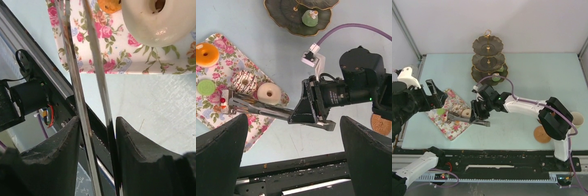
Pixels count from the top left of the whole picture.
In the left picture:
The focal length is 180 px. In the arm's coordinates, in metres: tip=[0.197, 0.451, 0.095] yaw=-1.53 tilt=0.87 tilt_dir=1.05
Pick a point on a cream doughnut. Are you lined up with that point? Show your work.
Cream doughnut: pixel (163, 21)
Where the gripper would land, going straight down: (151, 89)
Error right in the image ≈ 0.022 m
Error up in the image ≈ 0.075 m
Image right, in the arm's axes = (cos(yaw), sin(yaw)) = (cos(-1.53), sin(-1.53)) = (0.041, -0.999)
Image up, in the arm's axes = (-sin(yaw), cos(yaw)) = (0.999, 0.041)
Move = error right × image right + error up × image up = 0.022 × (0.041, -0.999) + 0.075 × (0.999, 0.041) = (0.076, -0.019) m
Target = tip + move = (0.197, 0.451) + (0.076, -0.019) = (0.273, 0.432) m
Length of the move = √(0.076² + (-0.019)²) = 0.078 m
Lined up (within 0.02 m)? 0.078 ≥ 0.02, so no
